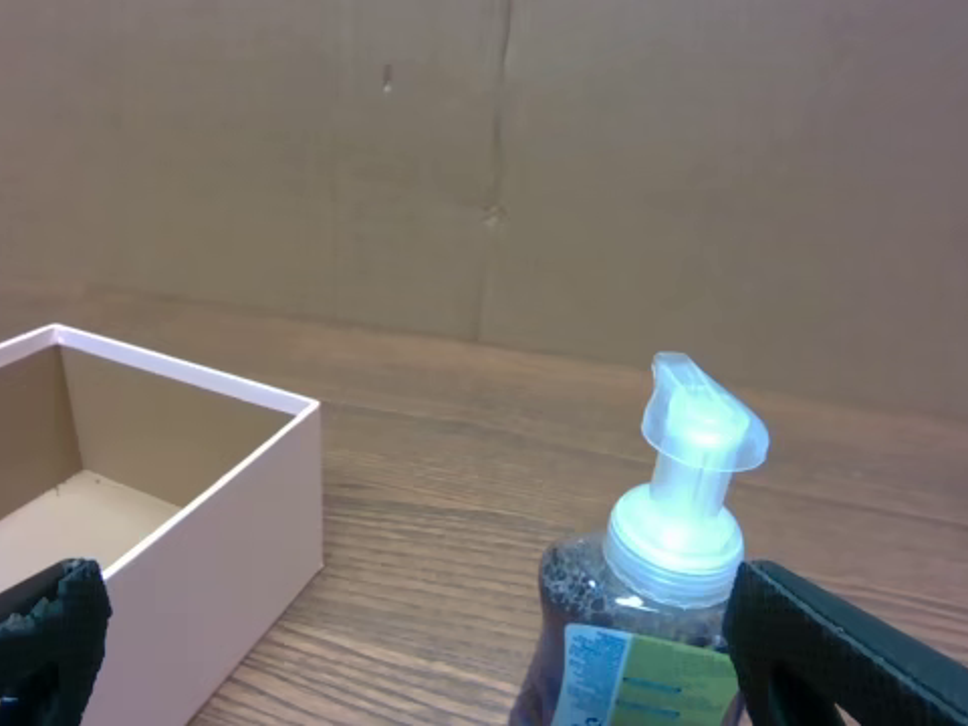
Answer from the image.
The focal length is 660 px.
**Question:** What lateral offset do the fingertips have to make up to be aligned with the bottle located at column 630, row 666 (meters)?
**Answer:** 0.072 meters right

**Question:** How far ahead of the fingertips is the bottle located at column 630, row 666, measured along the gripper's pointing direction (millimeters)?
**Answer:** 81 millimeters

